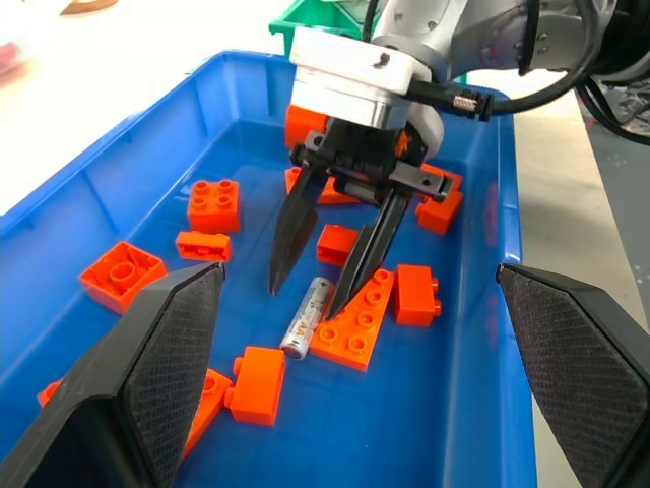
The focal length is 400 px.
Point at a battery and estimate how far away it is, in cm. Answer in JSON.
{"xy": [295, 345], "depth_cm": 20.0}
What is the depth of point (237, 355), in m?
0.207
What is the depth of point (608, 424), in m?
0.062
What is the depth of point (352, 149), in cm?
20.7
